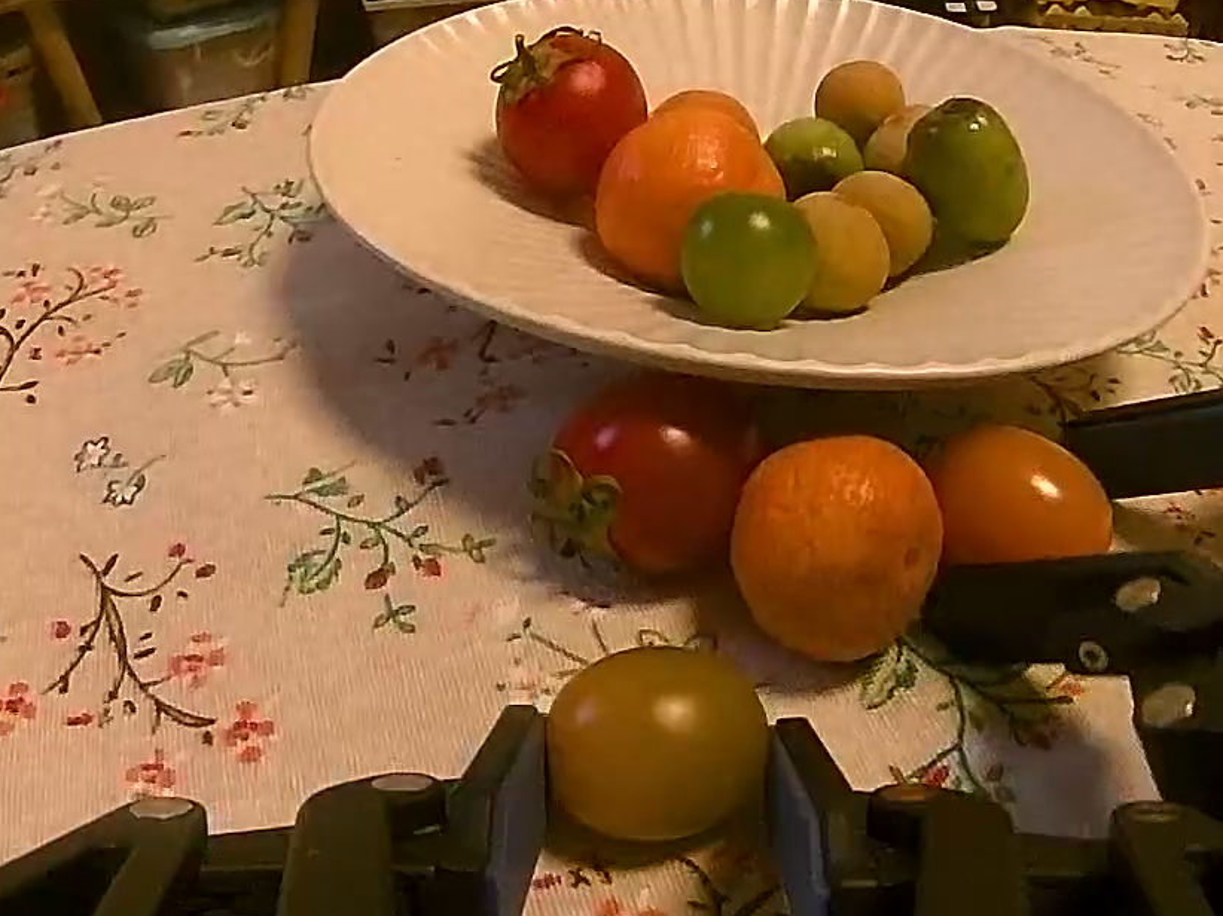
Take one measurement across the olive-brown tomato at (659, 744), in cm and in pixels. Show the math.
Real size ≈ 2.9 cm
Edges: (659, 647), (659, 852)
Apparent size = 852 - 647 = 205 px
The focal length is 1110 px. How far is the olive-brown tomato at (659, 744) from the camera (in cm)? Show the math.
Depth = focal length · real size / apparent size = 1110 · 2.9 / 205 = 15.7 cm
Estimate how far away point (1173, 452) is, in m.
0.18
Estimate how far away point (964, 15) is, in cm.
119.3
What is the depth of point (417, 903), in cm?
10.2
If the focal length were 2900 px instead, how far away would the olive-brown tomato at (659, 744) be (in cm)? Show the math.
Depth = focal length · real size / apparent size = 2900 · 2.9 / 205 = 41.0 cm
